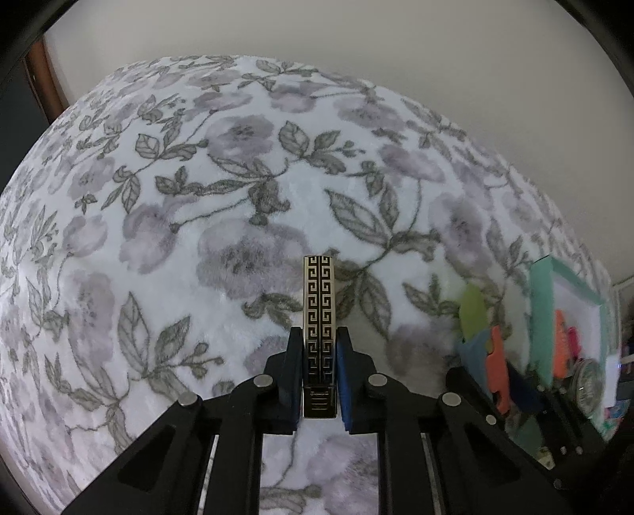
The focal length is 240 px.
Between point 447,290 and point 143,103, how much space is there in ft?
1.312

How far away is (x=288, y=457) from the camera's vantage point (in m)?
0.111

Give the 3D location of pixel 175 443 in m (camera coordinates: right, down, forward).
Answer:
(-0.036, 0.044, 0.044)

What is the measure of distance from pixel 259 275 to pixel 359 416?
0.104 m

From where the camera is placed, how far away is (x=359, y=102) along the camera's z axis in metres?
0.224

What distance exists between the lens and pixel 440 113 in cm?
25.1

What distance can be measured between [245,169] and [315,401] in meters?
0.165

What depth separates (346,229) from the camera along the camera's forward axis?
0.539 feet

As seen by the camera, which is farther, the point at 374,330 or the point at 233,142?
the point at 233,142

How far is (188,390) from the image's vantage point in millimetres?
116

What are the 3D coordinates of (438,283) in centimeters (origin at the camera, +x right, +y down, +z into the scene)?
(8.9, 0.8, 16.0)

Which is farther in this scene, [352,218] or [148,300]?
[352,218]

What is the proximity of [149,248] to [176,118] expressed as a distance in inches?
6.20

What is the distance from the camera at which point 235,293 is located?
0.459 feet

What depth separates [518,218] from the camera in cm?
20.3

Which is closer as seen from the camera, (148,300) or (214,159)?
(148,300)

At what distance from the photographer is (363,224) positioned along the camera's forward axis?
0.167 meters

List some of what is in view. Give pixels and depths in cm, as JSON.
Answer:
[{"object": "floral blanket", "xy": [198, 198], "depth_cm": 15.8}]
